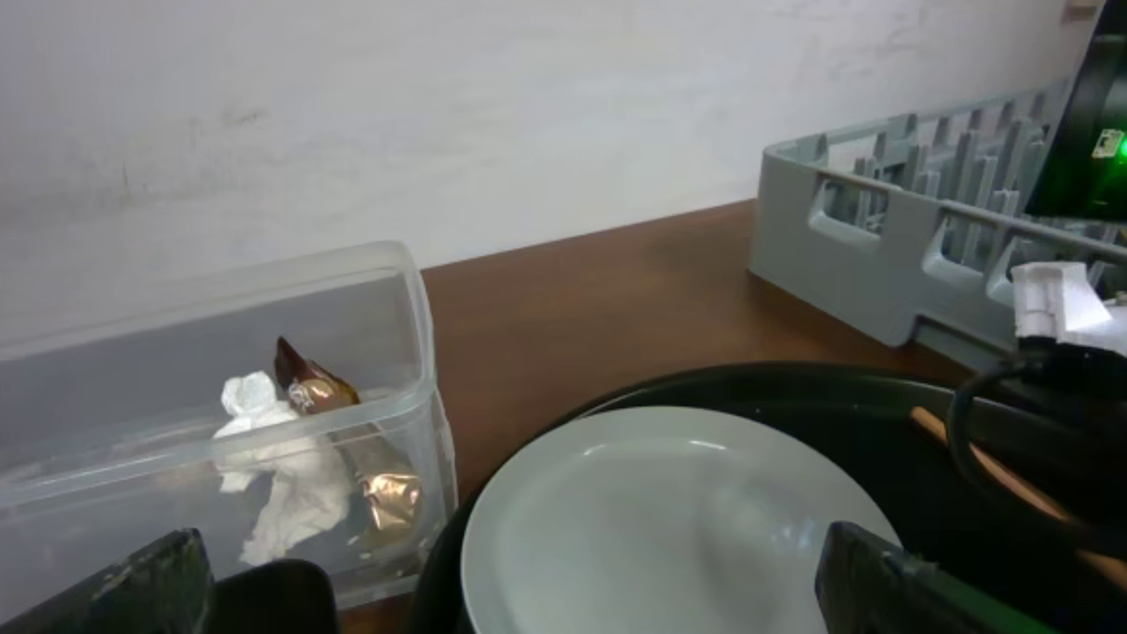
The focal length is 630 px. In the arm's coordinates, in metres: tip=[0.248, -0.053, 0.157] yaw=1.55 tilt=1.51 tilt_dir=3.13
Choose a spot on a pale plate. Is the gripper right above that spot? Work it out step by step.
Pale plate: pixel (654, 517)
Where the gripper would land: below the picture
Offset right in the picture ≈ 0.049 m
Offset up in the picture ≈ 0.160 m
Picture right, in the arm's axes = (cos(yaw), sin(yaw)) = (cos(1.55), sin(1.55)) = (0.021, 1.000)
Picture up, in the arm's axes = (-sin(yaw), cos(yaw)) = (-1.000, 0.021)
Move = offset right × picture right + offset up × picture up = 0.049 × (0.021, 1.000) + 0.160 × (-1.000, 0.021) = (-0.159, 0.052) m
Goal = tip + move = (0.248, -0.053) + (-0.159, 0.052) = (0.089, -0.001) m
Length of the move = √((-0.159)² + 0.052²) = 0.167 m
Lined up (within 0.02 m)? 0.167 ≥ 0.02, so no
